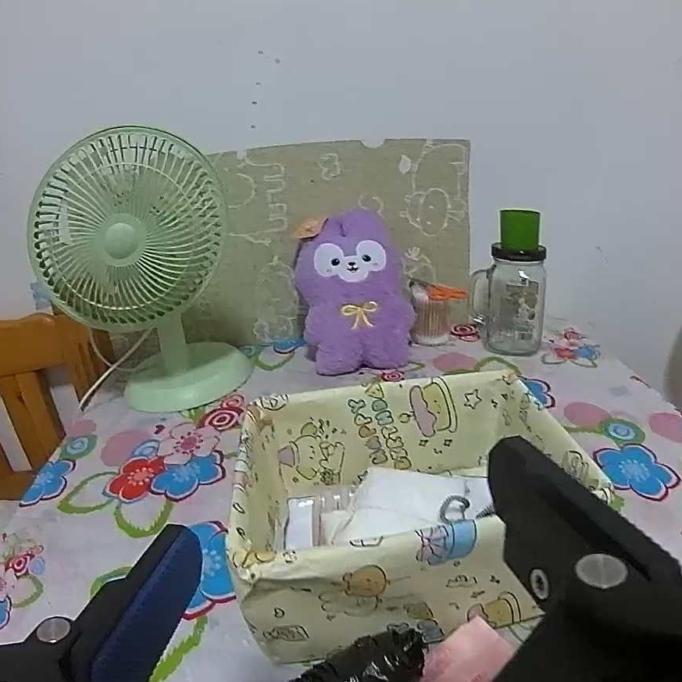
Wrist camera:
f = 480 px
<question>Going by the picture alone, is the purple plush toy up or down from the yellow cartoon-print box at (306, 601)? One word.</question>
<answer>up</answer>
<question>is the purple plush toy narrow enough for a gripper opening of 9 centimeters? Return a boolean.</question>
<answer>False</answer>
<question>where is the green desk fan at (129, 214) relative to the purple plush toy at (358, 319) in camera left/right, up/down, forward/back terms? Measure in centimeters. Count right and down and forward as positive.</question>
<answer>[-20.9, -8.1, -18.4]</answer>
